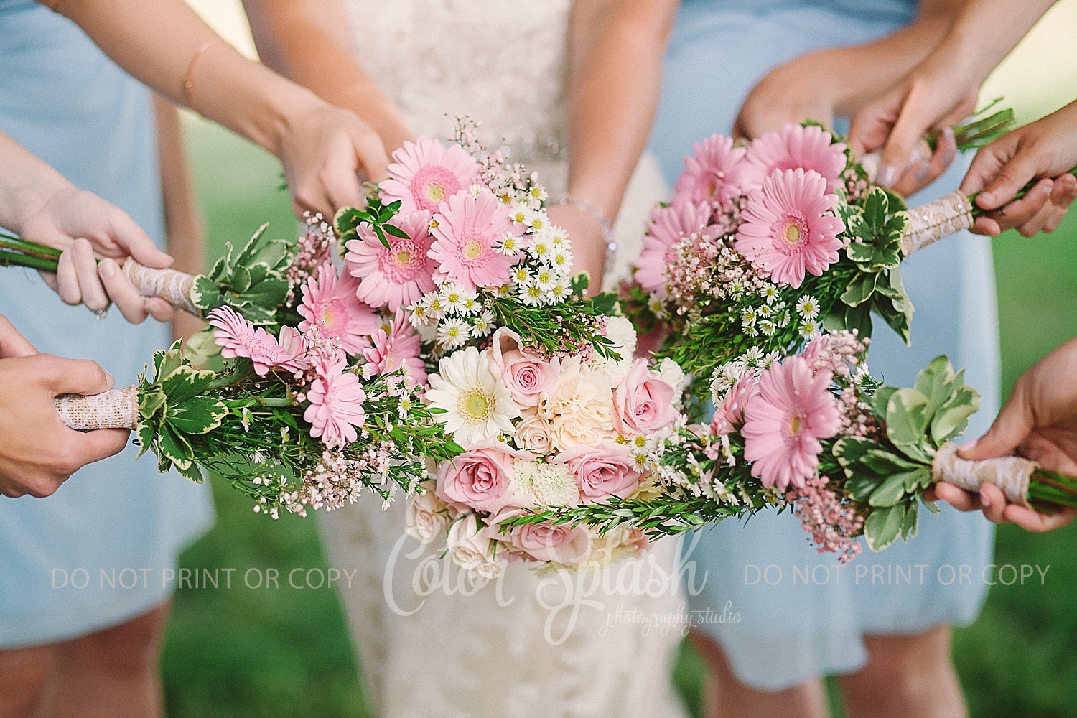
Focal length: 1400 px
Taking depth into account, the twine wrapped handle at pixel [984, 472] and the gold bracelet at pixel [191, 75] are 746 millimetres apart.
The gold bracelet at pixel [191, 75] and the twine wrapped handle at pixel [984, 472] differ in depth, and the closer of them is the twine wrapped handle.
